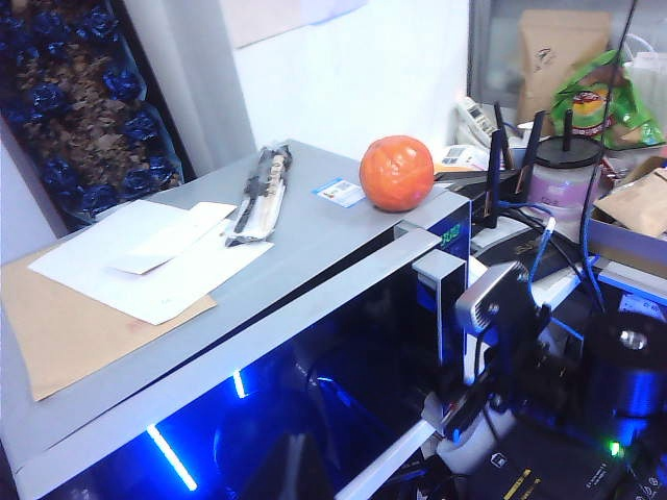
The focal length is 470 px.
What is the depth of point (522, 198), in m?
0.902
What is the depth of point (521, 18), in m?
1.061
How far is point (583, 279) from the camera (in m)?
0.779
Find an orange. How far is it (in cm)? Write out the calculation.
Location: (396, 173)
Edges: (359, 173), (435, 173)
Size in pixels = 435 - 359 = 76 px
True size ≈ 7.5 cm
Depth = focal length · true size / size in pixels = 470 · 7.5 / 76 = 46.4 cm
